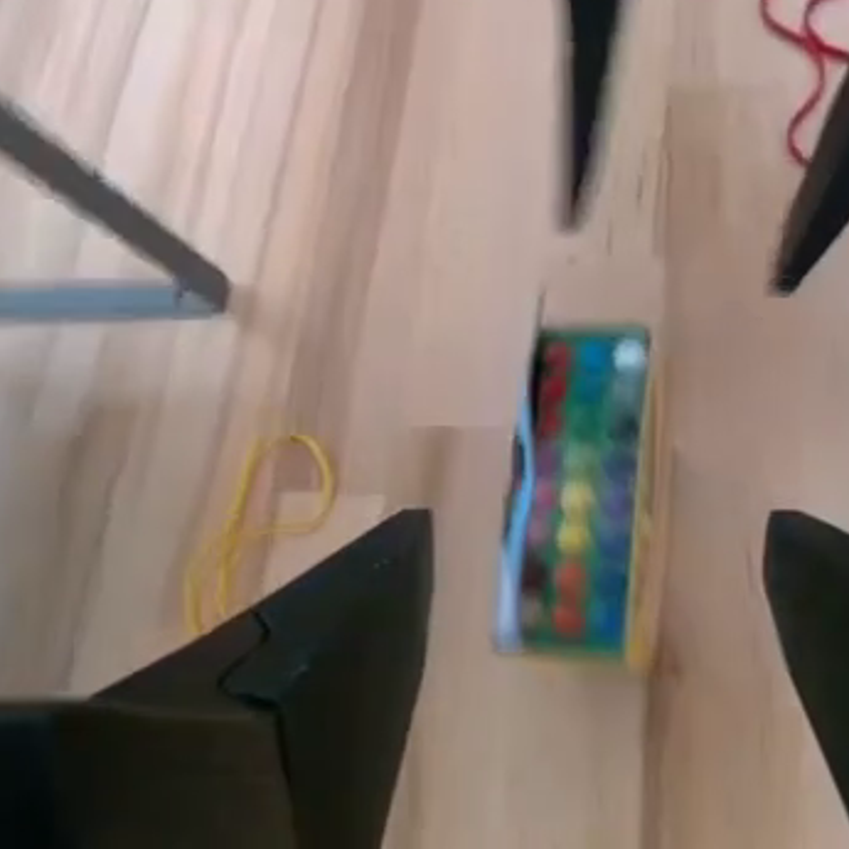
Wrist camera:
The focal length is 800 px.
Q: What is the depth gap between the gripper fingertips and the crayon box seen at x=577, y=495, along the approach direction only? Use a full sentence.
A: The gripper's remaining advance to be level with the crayon box seen at x=577, y=495 is 5.4 cm.
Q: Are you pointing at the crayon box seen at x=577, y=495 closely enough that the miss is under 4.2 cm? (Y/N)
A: Y
